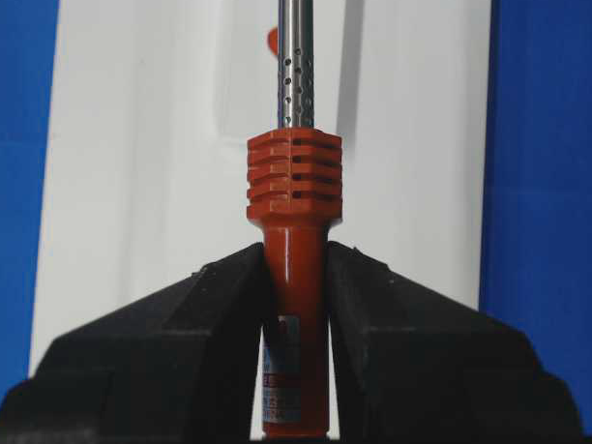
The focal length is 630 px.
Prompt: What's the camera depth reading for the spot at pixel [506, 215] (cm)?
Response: approximately 34.4 cm

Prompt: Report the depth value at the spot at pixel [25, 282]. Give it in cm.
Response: approximately 31.0 cm

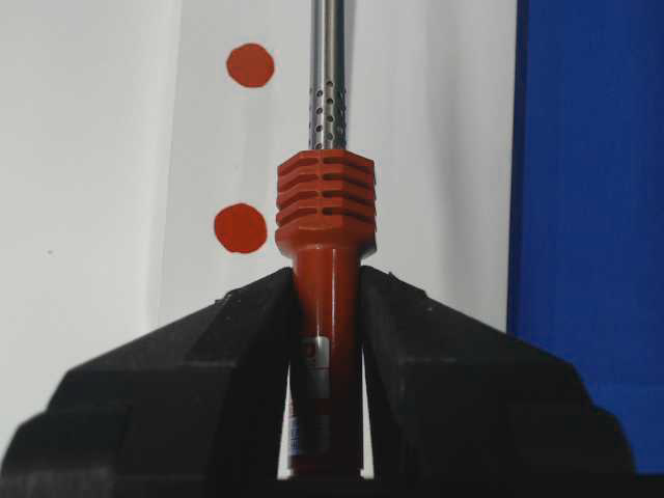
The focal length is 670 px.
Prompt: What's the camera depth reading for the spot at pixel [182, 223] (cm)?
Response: approximately 25.3 cm

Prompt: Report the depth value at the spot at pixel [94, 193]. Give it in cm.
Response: approximately 26.2 cm

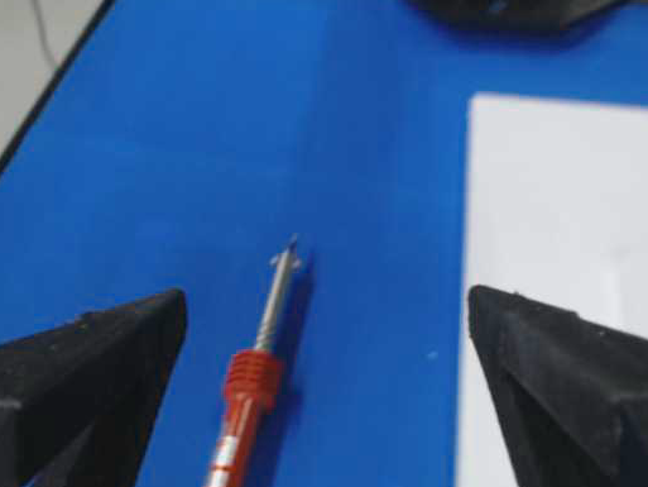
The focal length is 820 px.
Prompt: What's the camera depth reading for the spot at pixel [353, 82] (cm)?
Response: approximately 51.9 cm

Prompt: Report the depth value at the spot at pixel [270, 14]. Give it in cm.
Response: approximately 57.1 cm

